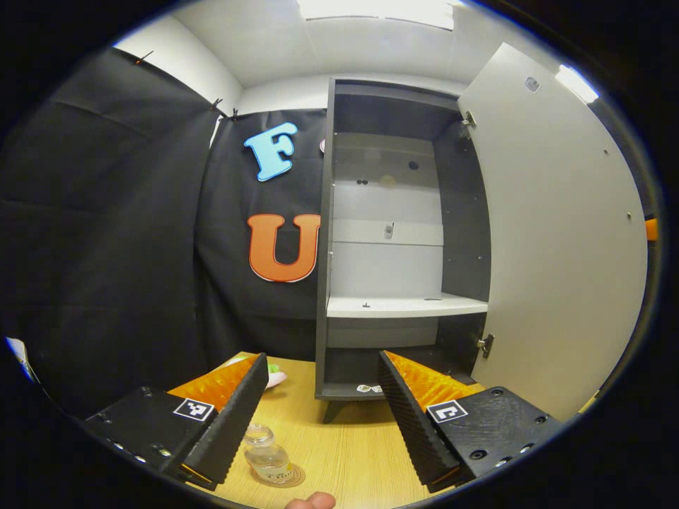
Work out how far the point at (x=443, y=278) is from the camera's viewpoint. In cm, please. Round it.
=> 67 cm
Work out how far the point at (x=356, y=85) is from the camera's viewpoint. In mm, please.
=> 451 mm
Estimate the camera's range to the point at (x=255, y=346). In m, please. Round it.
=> 0.87 m
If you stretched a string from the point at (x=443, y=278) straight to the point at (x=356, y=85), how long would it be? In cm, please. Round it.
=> 71 cm
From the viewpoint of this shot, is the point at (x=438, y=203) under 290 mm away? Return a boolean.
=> false
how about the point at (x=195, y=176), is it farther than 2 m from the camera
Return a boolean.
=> false
